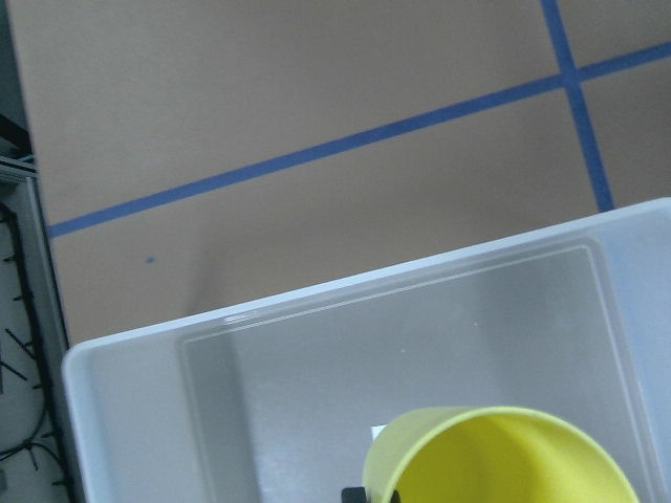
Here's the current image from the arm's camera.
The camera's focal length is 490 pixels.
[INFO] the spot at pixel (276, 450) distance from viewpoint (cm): 34
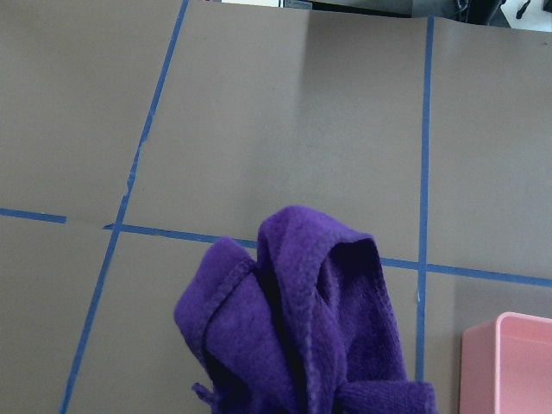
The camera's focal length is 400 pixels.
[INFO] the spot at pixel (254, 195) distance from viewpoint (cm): 55
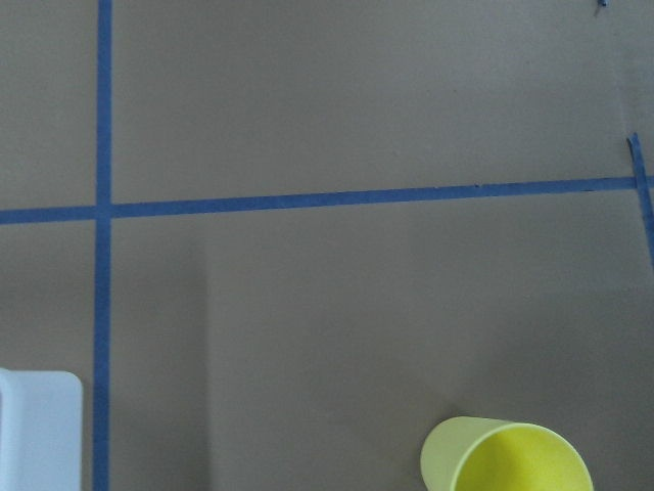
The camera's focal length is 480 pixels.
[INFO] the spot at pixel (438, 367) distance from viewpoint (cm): 32
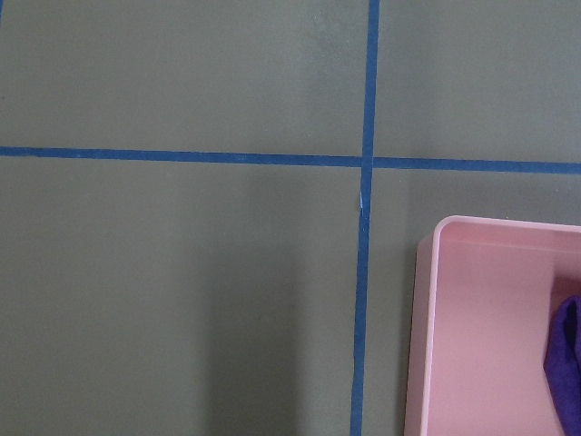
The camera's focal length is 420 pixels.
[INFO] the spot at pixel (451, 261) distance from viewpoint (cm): 38
